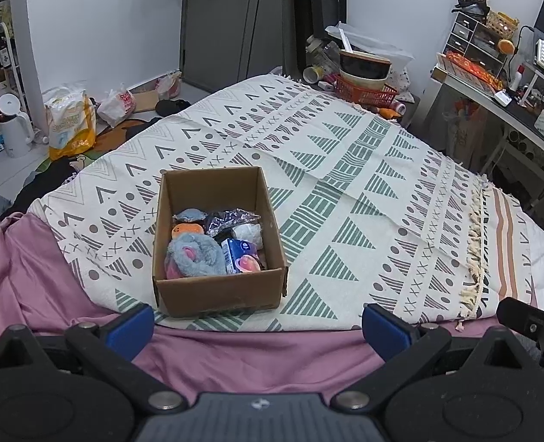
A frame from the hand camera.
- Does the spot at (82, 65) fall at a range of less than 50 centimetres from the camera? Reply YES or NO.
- NO
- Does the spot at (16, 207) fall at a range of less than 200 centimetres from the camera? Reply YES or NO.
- YES
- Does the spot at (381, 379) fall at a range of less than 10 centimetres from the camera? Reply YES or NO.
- YES
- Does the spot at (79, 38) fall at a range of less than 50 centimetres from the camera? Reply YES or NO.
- NO
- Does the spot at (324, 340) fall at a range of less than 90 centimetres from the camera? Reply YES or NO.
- YES
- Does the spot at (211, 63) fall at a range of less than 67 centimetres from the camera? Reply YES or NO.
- NO
